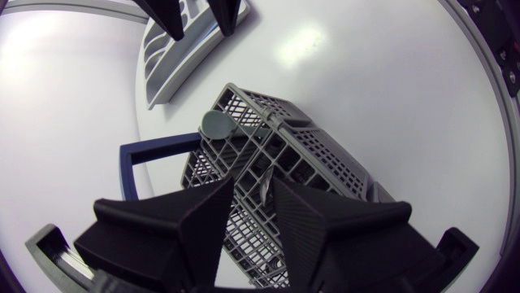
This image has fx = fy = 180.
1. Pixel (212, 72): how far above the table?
0.000m
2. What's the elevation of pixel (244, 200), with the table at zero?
0.121m
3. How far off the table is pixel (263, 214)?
0.121m
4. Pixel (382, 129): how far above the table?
0.000m
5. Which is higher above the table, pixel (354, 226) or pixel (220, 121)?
pixel (354, 226)
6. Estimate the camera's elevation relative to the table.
0.237m
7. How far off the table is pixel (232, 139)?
0.118m
